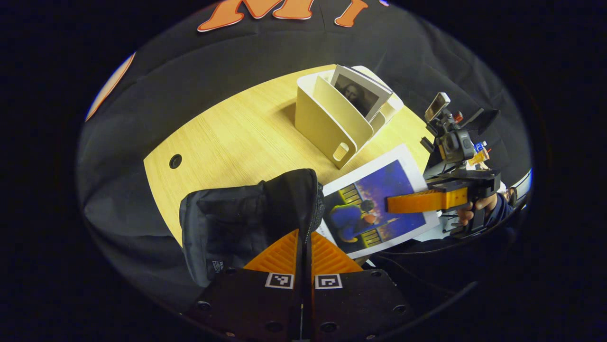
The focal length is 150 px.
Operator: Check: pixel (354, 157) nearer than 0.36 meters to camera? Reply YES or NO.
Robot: NO
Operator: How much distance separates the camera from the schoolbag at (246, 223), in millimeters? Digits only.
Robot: 310
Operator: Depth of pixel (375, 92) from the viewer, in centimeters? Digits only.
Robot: 29.0
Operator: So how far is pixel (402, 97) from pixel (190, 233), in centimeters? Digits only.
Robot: 158.2
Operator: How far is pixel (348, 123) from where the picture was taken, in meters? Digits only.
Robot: 0.397
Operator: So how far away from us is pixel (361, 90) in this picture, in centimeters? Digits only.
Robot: 31.7
